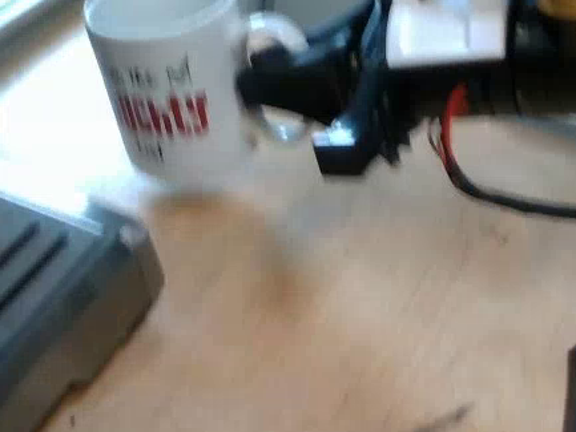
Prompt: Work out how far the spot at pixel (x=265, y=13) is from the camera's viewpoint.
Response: Approx. 56.1 in

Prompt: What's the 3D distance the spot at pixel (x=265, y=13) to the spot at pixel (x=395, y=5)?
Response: Approx. 43.2 in

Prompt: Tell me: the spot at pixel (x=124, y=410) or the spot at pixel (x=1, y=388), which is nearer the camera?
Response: The spot at pixel (x=1, y=388)

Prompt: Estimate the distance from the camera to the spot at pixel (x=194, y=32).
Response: Approx. 15.2 in

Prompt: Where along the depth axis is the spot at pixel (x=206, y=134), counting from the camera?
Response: Approx. 16.9 in

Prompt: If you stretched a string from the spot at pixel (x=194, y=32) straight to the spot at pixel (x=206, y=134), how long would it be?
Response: Approx. 2.4 in

